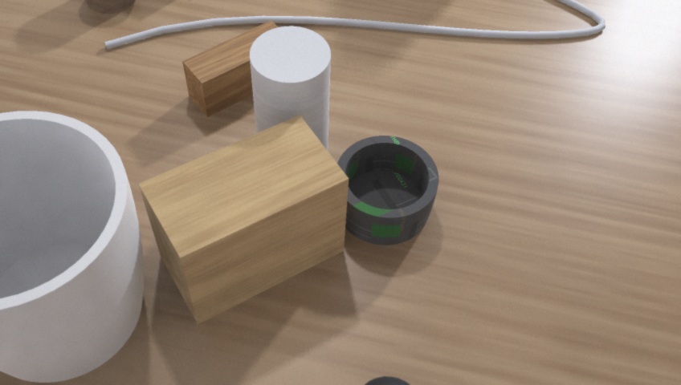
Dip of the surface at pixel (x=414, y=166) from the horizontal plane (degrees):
88 deg
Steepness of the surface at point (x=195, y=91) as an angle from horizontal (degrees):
90 deg
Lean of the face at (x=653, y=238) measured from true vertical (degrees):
90 deg
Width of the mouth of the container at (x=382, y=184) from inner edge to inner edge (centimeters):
4 centimetres
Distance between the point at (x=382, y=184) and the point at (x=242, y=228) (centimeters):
11 centimetres
